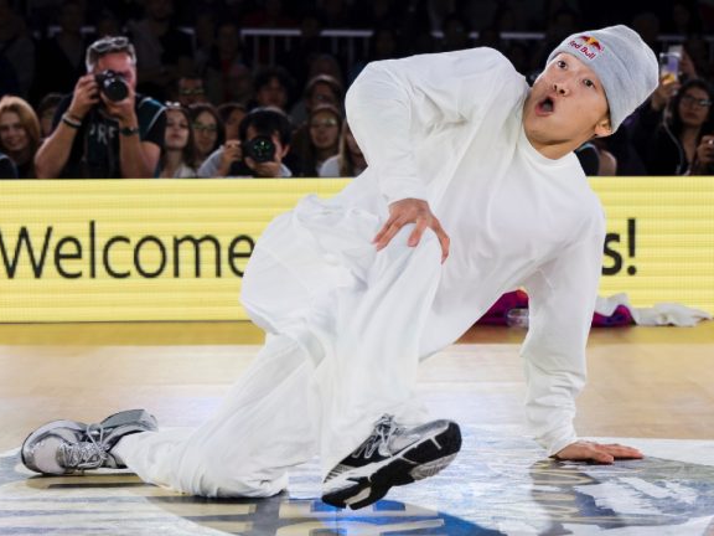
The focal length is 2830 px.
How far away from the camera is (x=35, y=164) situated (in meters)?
14.0

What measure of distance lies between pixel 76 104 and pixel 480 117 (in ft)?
22.9

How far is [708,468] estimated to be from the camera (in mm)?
7301

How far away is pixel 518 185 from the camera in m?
6.77

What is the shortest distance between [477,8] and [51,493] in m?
14.5

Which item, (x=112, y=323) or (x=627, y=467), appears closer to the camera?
(x=627, y=467)

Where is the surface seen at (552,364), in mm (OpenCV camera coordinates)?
(507, 250, 7348)

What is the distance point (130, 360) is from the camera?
11.2 metres

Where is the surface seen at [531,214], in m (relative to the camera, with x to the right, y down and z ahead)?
(0.42, -0.13, 6.79)

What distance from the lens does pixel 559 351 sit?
7297mm

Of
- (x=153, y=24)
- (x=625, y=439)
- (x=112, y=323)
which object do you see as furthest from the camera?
(x=153, y=24)

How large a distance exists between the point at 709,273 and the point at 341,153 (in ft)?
6.74

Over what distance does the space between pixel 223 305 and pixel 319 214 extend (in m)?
7.11

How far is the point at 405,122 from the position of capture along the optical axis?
245 inches

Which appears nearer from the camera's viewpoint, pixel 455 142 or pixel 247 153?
pixel 455 142

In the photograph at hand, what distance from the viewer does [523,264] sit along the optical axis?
22.7 feet

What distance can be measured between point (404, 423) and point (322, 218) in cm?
86

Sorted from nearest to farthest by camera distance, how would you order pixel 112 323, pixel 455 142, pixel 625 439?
pixel 455 142 < pixel 625 439 < pixel 112 323

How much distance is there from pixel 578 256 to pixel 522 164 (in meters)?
0.41

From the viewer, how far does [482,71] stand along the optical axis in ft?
21.6

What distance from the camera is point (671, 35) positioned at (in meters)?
20.7

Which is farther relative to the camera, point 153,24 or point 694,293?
point 153,24

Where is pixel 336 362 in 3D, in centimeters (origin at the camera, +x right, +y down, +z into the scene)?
(-4, 20, 600)
